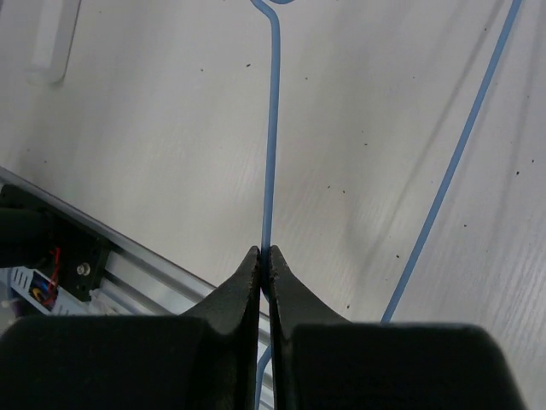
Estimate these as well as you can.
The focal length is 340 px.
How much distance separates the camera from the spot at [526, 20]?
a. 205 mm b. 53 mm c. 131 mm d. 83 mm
a

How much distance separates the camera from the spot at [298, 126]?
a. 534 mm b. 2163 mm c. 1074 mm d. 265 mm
d

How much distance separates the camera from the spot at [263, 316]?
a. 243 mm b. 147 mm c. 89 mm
c

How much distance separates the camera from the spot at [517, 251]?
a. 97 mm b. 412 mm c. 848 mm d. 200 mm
d

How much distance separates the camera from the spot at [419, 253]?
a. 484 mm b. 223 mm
b

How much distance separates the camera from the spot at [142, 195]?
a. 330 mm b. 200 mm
a

